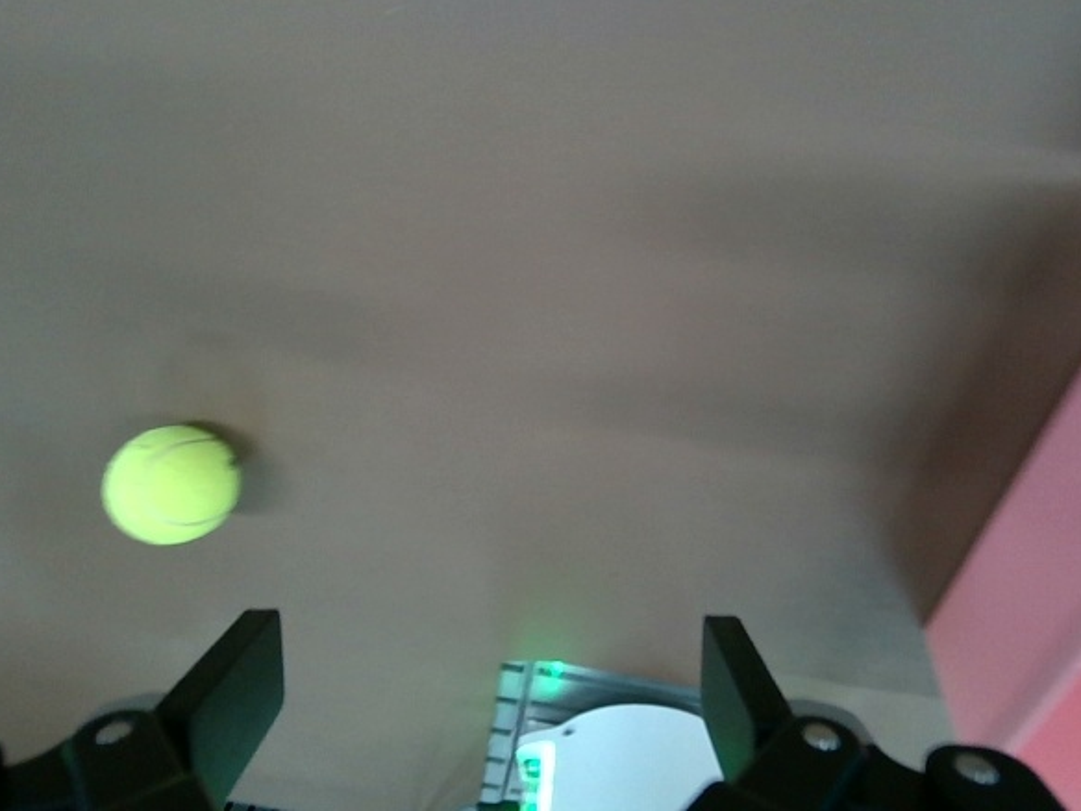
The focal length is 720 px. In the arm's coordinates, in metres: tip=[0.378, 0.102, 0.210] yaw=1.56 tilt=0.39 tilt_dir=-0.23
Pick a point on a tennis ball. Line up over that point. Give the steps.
Tennis ball: pixel (173, 482)
Spot straight below the gripper: (555, 287)
Error right in the picture ≈ -0.196 m
Error up in the picture ≈ -0.095 m
Picture right, in the arm's axes = (cos(yaw), sin(yaw)) = (cos(1.56), sin(1.56)) = (0.011, 1.000)
Picture up, in the arm's axes = (-sin(yaw), cos(yaw)) = (-1.000, 0.011)
Move = error right × picture right + error up × picture up = -0.196 × (0.011, 1.000) + (-0.095) × (-1.000, 0.011) = (0.093, -0.197) m
Goal = tip + move = (0.378, 0.102) + (0.093, -0.197) = (0.471, -0.095) m
Length of the move = √(0.093² + (-0.197)²) = 0.218 m
Lined up before the move (within 0.02 m)? 0.218 ≥ 0.02, so no
